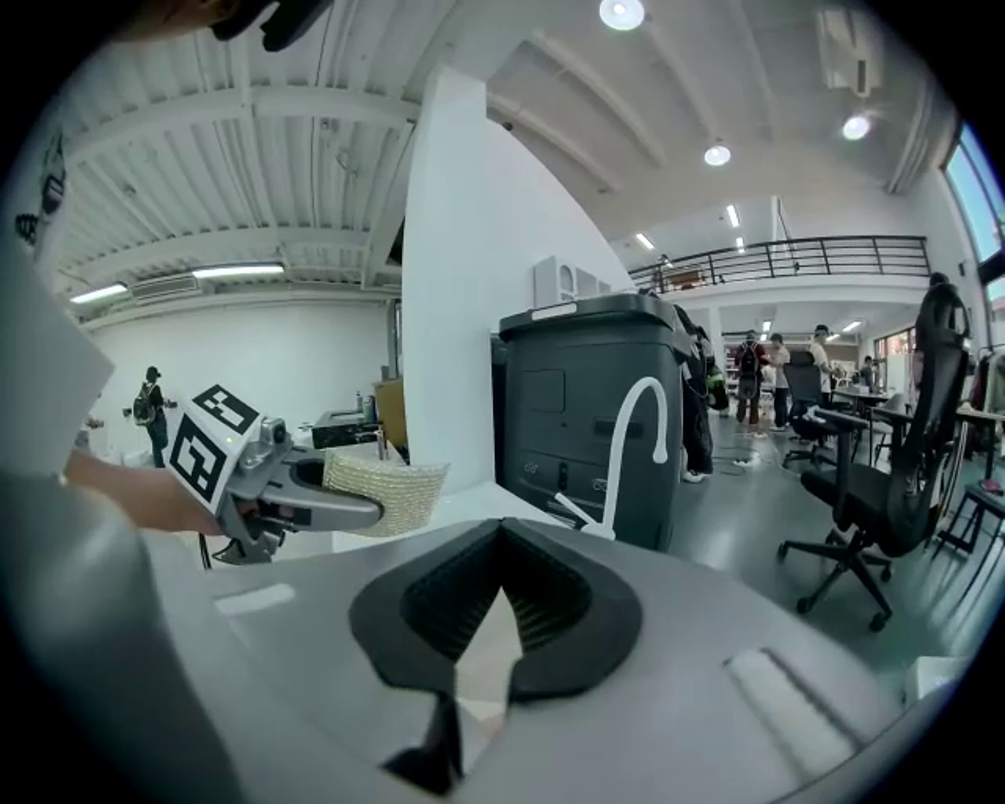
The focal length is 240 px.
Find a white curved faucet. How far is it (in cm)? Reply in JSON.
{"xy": [614, 456], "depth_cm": 29.5}
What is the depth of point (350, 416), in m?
1.788
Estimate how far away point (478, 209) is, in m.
0.673
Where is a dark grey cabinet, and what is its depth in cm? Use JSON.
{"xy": [591, 410], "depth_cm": 58.0}
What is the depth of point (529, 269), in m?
1.815
